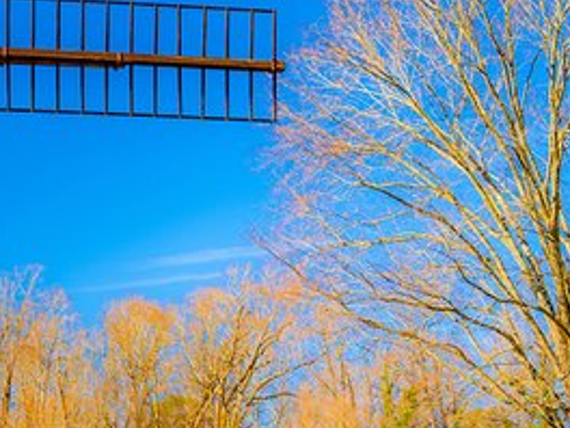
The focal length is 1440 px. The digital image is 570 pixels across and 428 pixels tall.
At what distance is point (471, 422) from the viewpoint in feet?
111

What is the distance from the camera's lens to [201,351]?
43.8 metres

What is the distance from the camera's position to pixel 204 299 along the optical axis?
4416 centimetres

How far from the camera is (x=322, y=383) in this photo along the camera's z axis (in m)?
40.7

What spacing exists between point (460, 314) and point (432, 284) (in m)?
0.66

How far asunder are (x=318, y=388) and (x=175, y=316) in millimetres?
6999

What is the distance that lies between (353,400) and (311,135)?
17.2 m

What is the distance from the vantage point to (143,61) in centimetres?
2385

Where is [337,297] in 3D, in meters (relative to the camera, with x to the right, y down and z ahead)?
(0.84, 1.35, 23.84)

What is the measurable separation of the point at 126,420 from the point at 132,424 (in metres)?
0.33

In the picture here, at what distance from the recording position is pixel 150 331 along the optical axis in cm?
4532

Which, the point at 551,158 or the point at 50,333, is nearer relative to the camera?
the point at 551,158

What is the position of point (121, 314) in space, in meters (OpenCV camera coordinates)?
(-5.26, 3.25, 46.40)

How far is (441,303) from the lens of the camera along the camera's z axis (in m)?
23.8

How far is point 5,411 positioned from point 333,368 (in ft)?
36.0

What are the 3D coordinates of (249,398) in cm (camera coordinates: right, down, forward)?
(-107, 543, 4286)

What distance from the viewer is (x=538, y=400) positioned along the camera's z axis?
23804 mm

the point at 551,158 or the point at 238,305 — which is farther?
the point at 238,305

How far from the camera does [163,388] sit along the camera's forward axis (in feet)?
147

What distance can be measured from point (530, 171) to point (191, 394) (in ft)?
73.3

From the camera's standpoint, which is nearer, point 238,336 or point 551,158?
point 551,158
